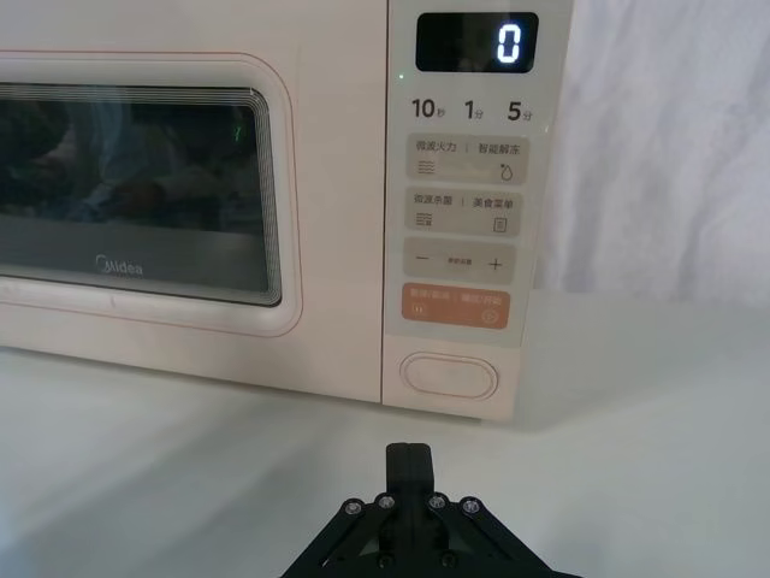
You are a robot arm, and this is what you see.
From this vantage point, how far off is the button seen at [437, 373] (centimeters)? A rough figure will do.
around 28 cm

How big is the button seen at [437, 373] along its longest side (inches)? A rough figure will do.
around 2 in

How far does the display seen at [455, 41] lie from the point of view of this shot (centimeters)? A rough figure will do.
around 21 cm

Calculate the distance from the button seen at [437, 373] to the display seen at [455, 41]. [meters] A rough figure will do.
around 0.17 m

